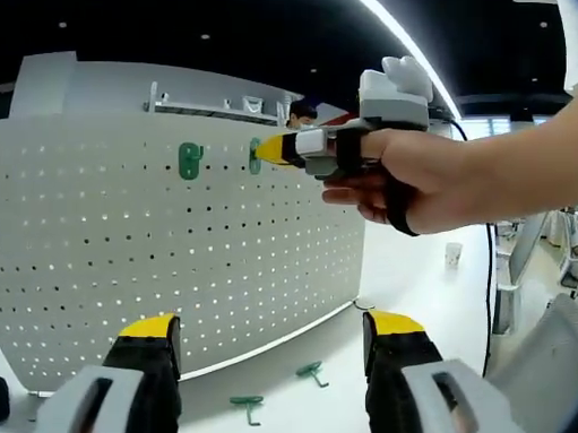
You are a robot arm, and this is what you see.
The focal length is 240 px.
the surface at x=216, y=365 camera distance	31 cm.
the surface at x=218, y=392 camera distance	26 cm.
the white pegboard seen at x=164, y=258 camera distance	25 cm.
